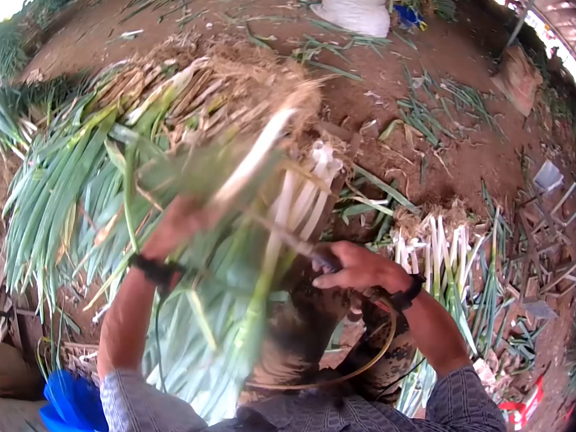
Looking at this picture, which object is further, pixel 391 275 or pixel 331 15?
pixel 331 15

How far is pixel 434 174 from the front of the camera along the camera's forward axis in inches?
41.45

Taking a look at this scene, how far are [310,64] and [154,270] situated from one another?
130.7 cm

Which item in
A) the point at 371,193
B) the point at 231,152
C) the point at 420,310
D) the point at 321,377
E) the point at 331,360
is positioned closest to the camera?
the point at 420,310

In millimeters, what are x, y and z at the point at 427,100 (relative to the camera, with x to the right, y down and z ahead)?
(869, -673, 1209)

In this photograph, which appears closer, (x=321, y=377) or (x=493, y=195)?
(x=321, y=377)

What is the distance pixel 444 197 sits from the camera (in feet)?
3.238

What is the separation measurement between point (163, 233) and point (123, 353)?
0.201m

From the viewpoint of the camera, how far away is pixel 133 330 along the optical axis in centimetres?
28.8

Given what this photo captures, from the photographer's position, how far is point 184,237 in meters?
0.368

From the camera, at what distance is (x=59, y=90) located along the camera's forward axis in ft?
3.454

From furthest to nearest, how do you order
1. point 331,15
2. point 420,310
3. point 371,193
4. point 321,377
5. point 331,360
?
point 331,15
point 371,193
point 331,360
point 321,377
point 420,310

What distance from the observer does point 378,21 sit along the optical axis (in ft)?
4.065

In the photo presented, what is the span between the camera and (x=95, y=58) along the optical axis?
3.998 ft

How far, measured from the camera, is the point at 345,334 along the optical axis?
827mm

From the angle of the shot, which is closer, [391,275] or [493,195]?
[391,275]

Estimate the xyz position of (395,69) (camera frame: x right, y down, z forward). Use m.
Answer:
(0.717, -0.915, 1.275)

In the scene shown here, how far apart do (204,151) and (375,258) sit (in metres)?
0.473

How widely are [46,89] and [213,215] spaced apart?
76.44 inches

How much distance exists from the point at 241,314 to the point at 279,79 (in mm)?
708

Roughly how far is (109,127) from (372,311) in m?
0.799

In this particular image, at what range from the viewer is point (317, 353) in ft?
1.500

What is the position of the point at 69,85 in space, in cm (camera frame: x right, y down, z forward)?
(-164.9, -98.6, 113.0)
